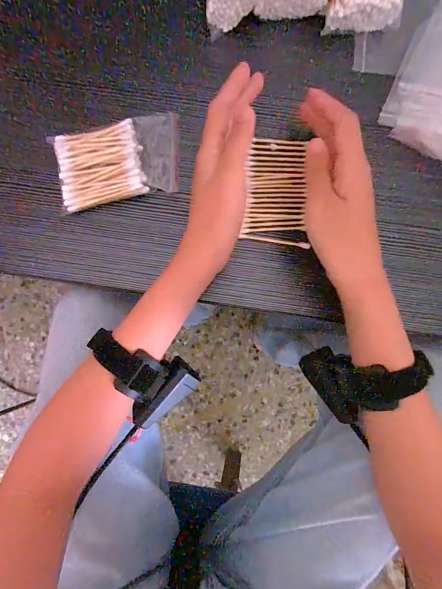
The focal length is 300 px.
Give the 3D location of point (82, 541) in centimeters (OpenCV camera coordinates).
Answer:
(-13.1, 23.4, 26.3)

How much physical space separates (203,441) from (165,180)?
0.64 metres

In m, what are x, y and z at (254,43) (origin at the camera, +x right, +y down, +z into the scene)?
(0.031, -0.244, 0.317)

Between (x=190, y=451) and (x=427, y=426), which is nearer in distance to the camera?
(x=427, y=426)

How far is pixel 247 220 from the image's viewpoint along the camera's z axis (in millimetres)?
285

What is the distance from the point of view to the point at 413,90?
29.1 centimetres

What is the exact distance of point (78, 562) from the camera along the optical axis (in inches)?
10.19

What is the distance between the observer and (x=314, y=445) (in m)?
0.33

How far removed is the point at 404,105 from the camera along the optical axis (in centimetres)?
29.1

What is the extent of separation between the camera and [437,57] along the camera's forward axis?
0.29m

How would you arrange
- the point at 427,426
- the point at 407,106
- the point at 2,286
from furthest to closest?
the point at 2,286 > the point at 407,106 > the point at 427,426

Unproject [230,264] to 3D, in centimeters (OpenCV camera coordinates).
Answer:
(0.8, -2.7, 28.8)

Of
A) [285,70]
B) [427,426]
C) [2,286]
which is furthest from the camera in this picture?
[2,286]

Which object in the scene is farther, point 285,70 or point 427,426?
point 285,70

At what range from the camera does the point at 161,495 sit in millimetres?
324

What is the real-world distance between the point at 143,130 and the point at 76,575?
413 mm

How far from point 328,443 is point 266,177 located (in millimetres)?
278

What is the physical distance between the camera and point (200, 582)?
28.4 centimetres

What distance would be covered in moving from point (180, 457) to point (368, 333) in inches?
25.00

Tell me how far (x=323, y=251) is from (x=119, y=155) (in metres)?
0.19

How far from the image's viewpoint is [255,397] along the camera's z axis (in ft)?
2.43

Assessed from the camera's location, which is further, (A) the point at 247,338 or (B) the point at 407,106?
(A) the point at 247,338

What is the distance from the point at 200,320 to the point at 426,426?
55.2 centimetres
